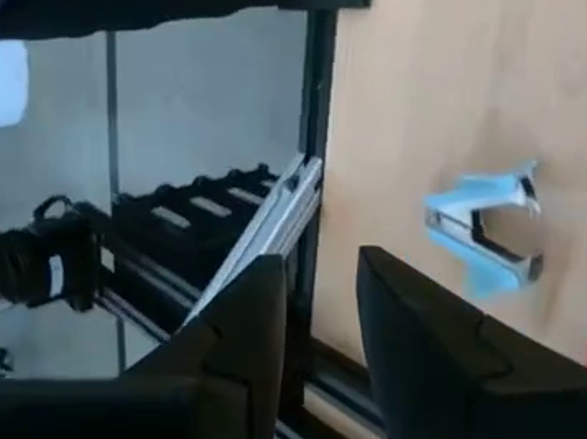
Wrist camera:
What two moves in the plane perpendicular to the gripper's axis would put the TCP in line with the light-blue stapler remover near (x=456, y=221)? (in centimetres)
7.0 to the right; 3.9 down
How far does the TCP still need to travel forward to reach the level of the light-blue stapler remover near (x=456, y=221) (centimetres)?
10.6
